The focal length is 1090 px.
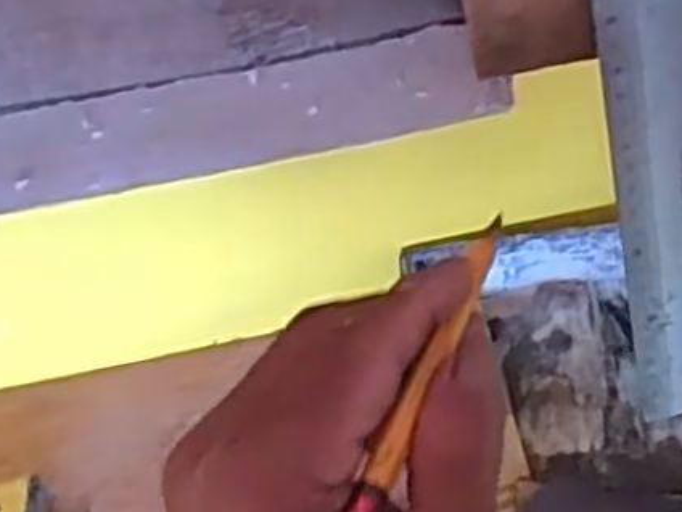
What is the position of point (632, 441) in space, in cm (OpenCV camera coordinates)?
(20.0, 12.6, 73.3)

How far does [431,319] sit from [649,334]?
0.587 feet

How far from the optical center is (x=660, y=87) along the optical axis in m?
0.344

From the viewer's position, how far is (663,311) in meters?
0.413

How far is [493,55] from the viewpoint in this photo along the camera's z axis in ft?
1.137

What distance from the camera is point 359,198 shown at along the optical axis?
3.424 ft

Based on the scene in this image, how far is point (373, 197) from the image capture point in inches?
41.23

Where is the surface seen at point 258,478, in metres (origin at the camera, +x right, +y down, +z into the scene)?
(-0.016, 0.047, 0.246)

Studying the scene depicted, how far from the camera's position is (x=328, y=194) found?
104.7 cm

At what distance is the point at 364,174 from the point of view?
3.425 ft

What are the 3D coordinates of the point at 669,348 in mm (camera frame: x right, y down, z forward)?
(132, 37, 426)

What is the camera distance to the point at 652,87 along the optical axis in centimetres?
34.4

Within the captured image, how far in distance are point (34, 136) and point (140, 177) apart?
127mm

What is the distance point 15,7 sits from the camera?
2.693ft

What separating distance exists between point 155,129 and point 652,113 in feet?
1.719

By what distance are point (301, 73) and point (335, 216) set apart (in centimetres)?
25.2
